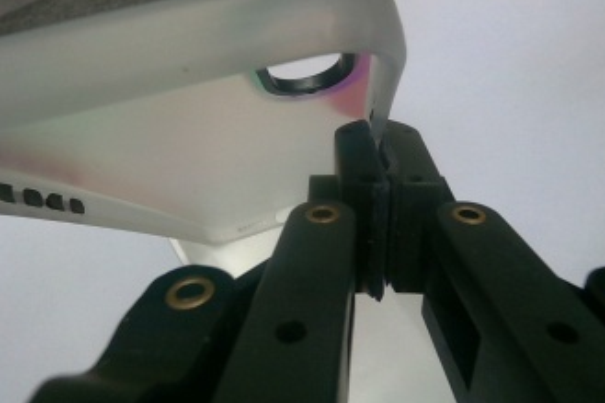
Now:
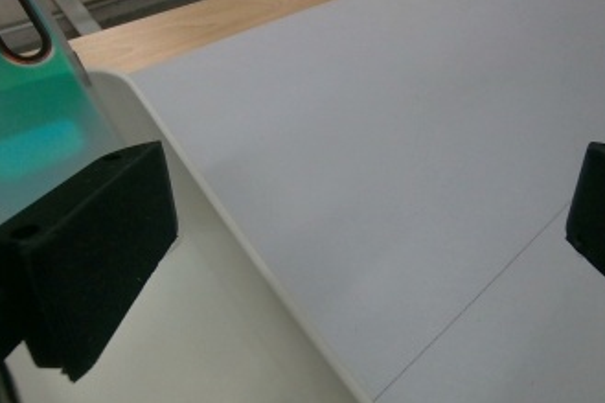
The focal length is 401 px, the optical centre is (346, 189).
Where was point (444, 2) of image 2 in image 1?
out of view
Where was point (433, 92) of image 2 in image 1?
[553, 76]
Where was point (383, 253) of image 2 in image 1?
hidden
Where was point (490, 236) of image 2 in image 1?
[603, 231]
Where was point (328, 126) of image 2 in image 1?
[452, 112]
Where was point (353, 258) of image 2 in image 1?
hidden
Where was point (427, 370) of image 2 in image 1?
hidden
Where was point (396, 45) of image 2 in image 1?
[516, 18]
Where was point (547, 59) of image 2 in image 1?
out of view
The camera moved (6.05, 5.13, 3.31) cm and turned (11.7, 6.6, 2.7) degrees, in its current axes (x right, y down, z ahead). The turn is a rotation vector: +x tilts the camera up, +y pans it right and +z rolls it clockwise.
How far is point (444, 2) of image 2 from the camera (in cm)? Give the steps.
In image 1: out of view, so can't triangulate
Depth ≈ 44.0 cm
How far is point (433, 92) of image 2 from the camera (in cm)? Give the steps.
In image 1: (553, 76)
Lens distortion: small
With the camera's turn undone = (553, 76) rotated by (-11.7, -6.6, -2.7) degrees = (488, 156)
Shift in y = 156 − 92 = 64 px
Pixels from centre = 156 − 189 = -33 px
Depth = (focal length × move down − pixels from centre × move ahead) ÷ shift = (401 × 5.13 − (-33) × 3.31) ÷ 64 = (2057.13 − (-109.23)) ÷ 64 = 2166.36 ÷ 64 = 33.8 cm
